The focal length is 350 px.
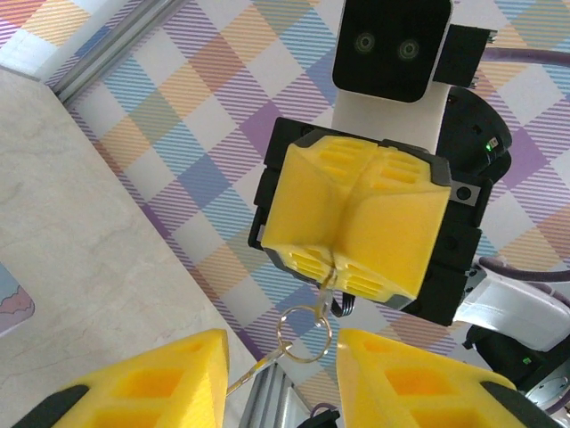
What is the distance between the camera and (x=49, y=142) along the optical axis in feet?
1.899

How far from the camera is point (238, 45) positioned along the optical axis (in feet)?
2.370

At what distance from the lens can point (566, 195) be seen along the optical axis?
0.668 metres

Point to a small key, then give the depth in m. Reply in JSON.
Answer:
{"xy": [331, 283], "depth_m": 0.100}

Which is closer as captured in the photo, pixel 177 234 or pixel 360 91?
pixel 360 91

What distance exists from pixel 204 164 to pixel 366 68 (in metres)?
0.641

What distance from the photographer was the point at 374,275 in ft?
0.294

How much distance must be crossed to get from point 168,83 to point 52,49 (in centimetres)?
21.5

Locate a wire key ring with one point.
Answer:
(303, 334)

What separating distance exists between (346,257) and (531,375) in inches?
16.40

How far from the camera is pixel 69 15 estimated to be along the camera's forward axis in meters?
0.618

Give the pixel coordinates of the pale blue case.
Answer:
(11, 308)

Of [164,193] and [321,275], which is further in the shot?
[164,193]

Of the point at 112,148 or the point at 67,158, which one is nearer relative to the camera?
the point at 67,158

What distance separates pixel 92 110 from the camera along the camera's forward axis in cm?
76.8

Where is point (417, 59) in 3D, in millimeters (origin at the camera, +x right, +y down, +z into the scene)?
(55, -62, 139)

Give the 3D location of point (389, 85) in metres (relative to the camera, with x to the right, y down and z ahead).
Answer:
(0.046, -0.055, 0.146)

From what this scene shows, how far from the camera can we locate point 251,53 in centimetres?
72.1

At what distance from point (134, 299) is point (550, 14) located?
0.873 metres

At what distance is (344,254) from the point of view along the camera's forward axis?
0.084 metres
